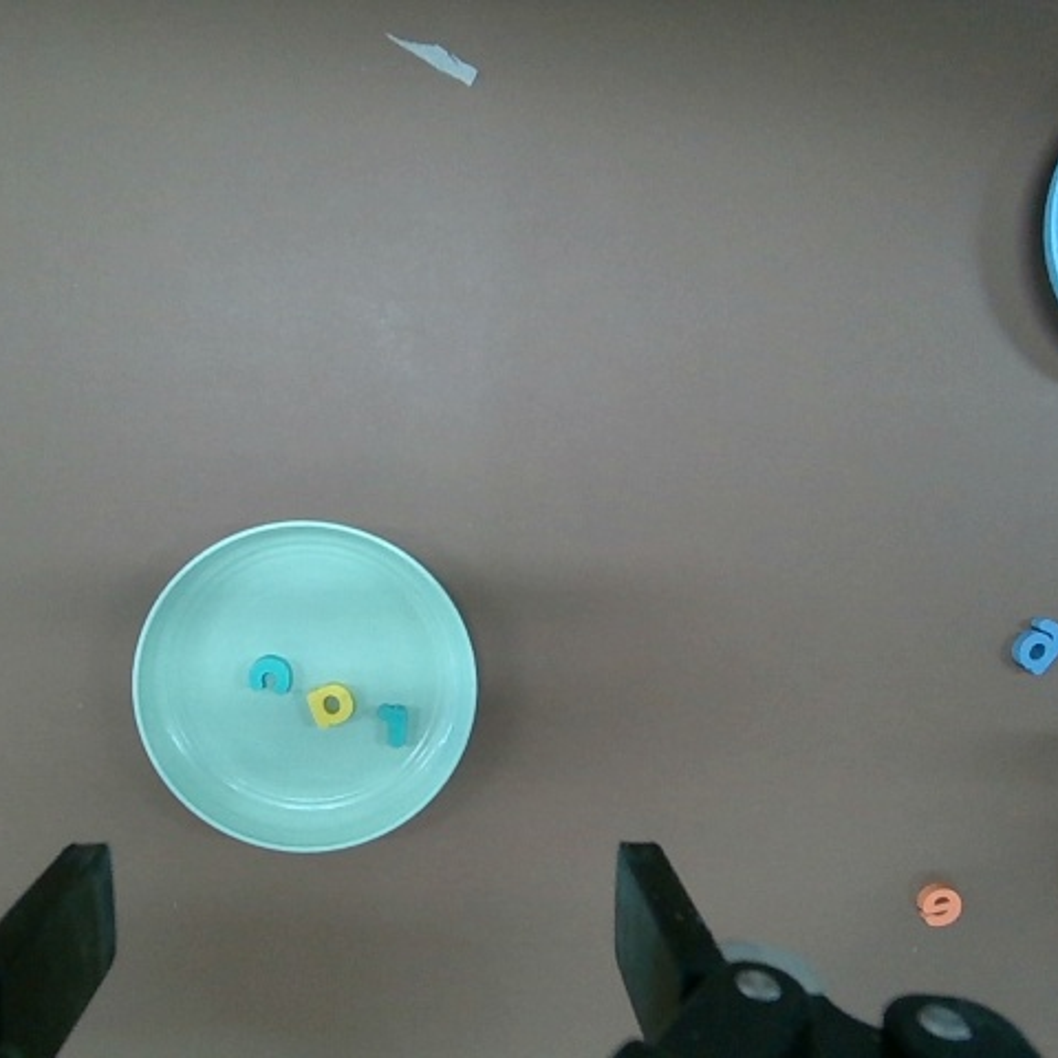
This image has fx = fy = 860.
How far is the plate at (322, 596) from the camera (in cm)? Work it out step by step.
Actual size: about 19.7 cm
Edges: (133, 687), (474, 687)
Apparent size = 474 - 133 = 341 px
Distance = focal length * actual size / apparent size = 860 * 19.7 / 341 = 49.7 cm
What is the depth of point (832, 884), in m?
0.549
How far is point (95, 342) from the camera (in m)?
0.490
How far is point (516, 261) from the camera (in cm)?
49.4
